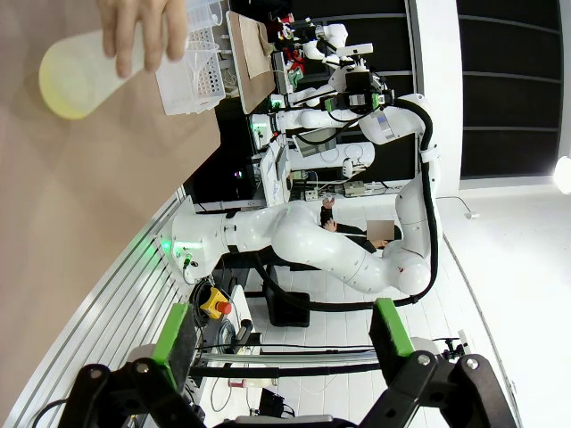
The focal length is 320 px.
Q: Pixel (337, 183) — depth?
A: Somewhere near 4.79m.
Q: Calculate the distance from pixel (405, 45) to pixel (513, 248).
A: approx 3.14m
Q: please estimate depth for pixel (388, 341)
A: Its depth is about 0.12m.
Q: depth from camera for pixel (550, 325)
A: Approximately 2.22m.
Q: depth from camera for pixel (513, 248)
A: That's 3.22m.
